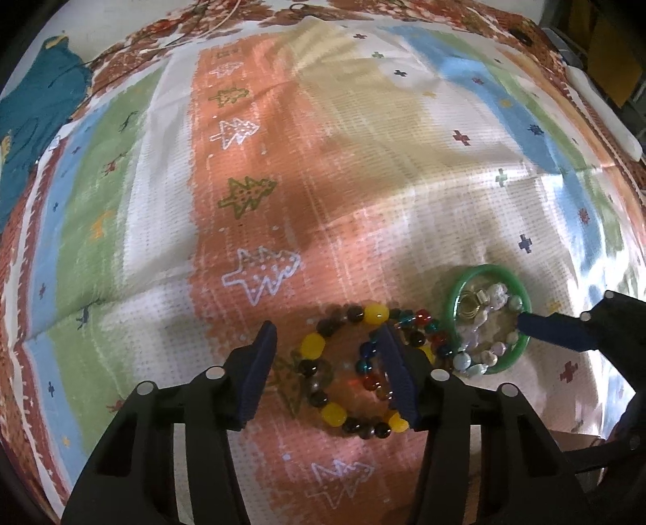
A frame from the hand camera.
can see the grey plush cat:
no
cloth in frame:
yes
